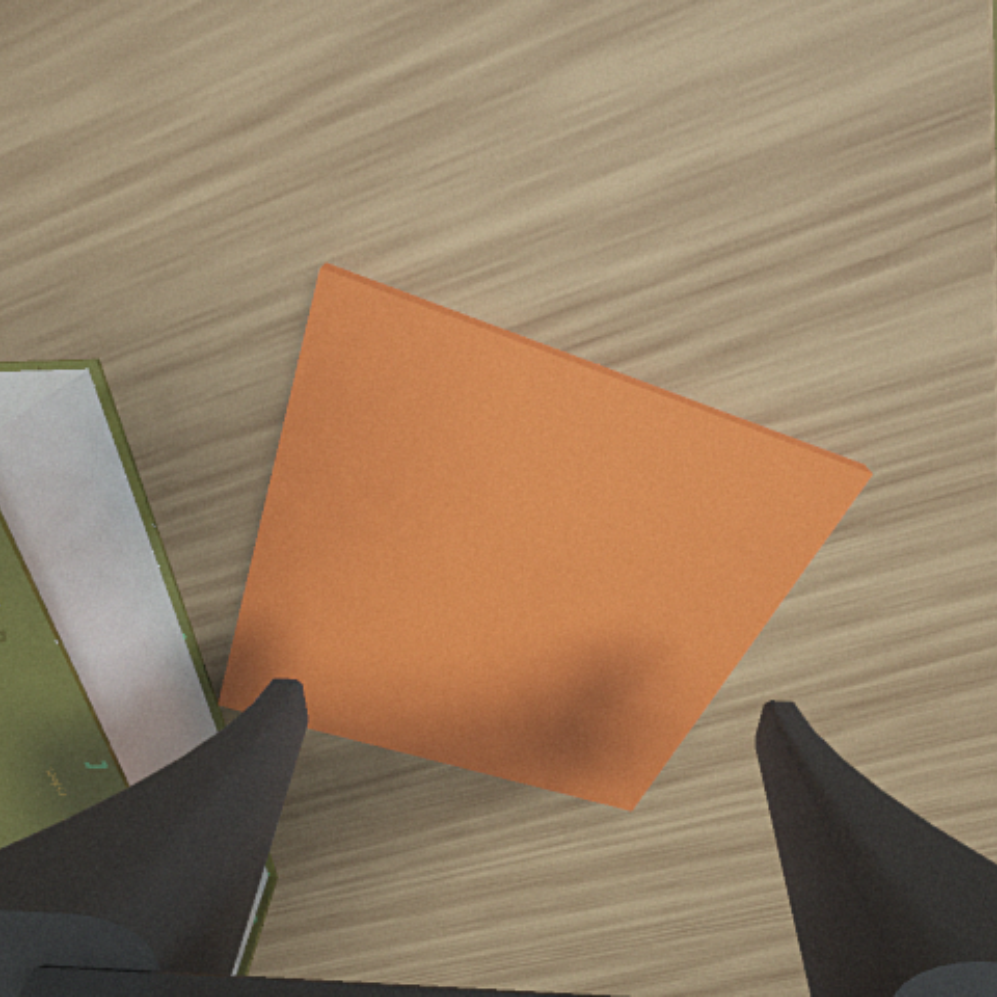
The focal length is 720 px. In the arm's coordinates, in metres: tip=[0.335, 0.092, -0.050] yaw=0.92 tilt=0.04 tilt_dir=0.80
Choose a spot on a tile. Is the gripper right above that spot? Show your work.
Tile: at (514, 547)
Where the gripper would land: (529, 582)
Offset right in the image ≈ -0.004 m
Offset up in the image ≈ 0.008 m
Image right, in the arm's axes = (cos(yaw), sin(yaw)) = (cos(0.92), sin(0.92)) = (0.606, 0.796)
Image up, in the arm's axes = (-sin(yaw), cos(yaw)) = (-0.796, 0.606)
Move = offset right * image right + offset up * image up = -0.004 * (0.606, 0.796) + 0.008 * (-0.796, 0.606) = (-0.009, 0.002) m
Goal = tip + move = (0.335, 0.092) + (-0.009, 0.002) = (0.326, 0.094) m
Length of the move = sqrt((-0.009)^2 + 0.002^2) = 0.009 m
Lined up (within 0.02 m)? 0.009 < 0.02, so yes
